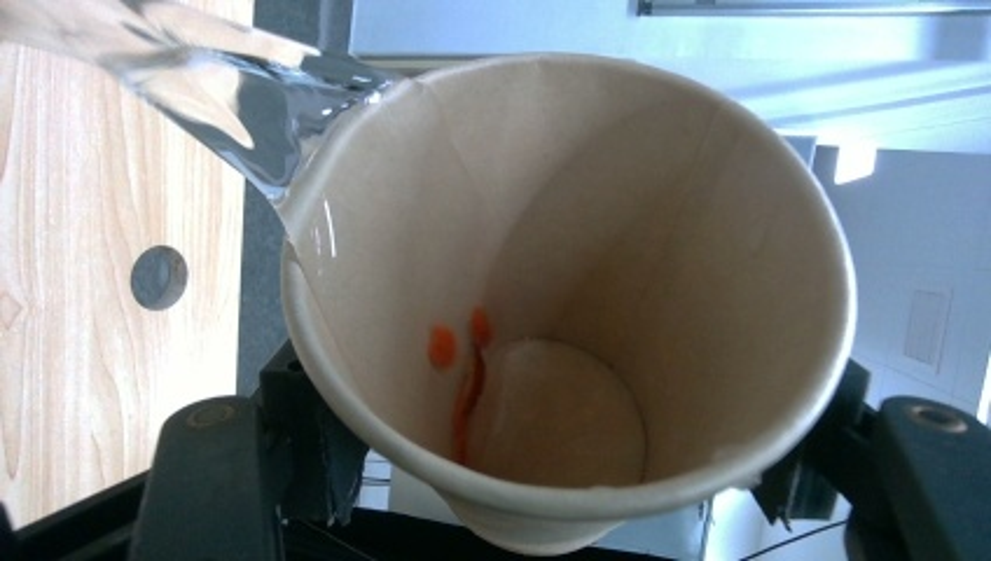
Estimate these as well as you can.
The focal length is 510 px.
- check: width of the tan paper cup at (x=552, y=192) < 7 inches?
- Yep
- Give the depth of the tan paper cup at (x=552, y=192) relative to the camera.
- 0.121 meters
